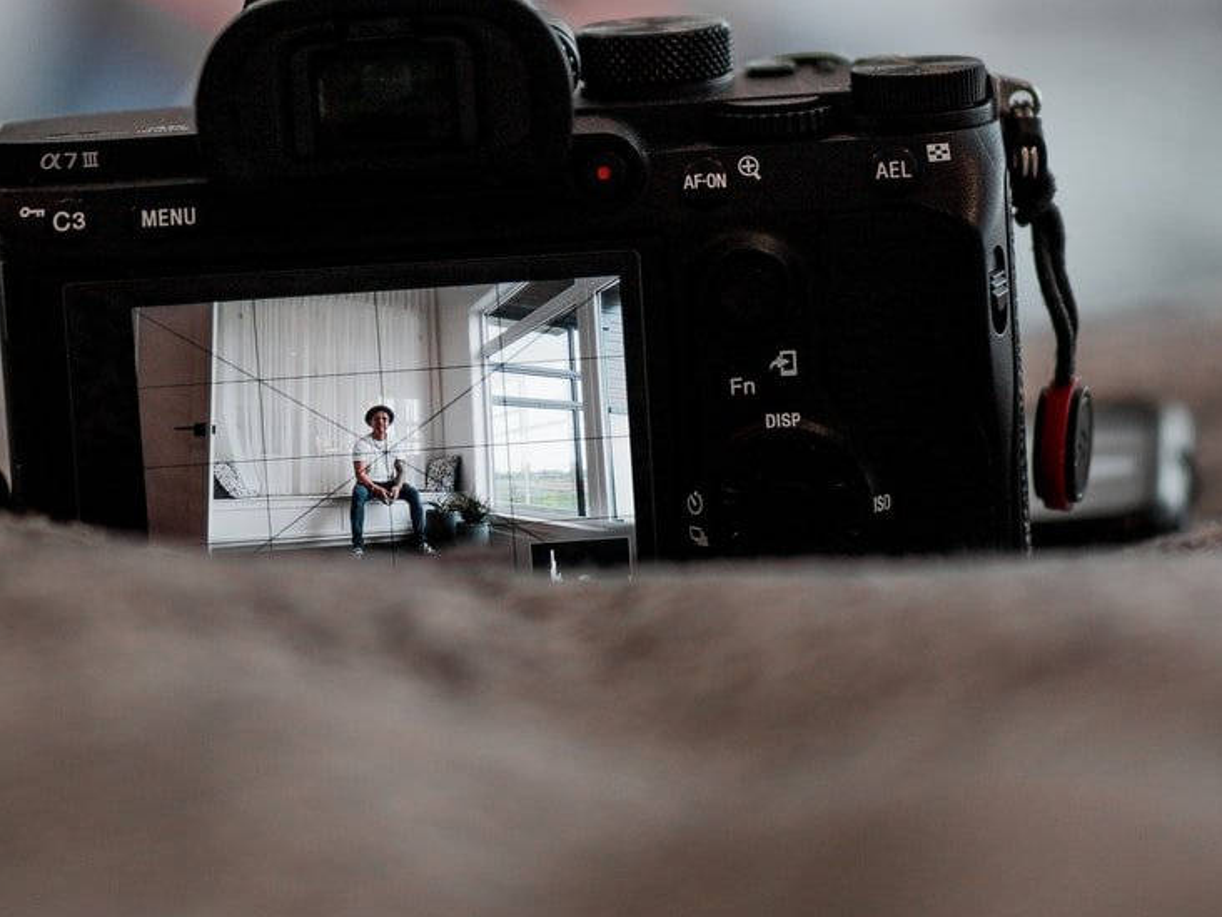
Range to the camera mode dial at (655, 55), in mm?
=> 450 millimeters.
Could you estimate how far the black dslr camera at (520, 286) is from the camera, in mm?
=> 431 millimeters.
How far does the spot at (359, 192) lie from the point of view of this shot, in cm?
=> 43.2 centimeters.
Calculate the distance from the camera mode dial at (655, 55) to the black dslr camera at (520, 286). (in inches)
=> 1.5 inches.
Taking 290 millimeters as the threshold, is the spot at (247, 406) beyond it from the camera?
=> Yes.
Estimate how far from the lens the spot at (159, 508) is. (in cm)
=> 42.6 centimeters.
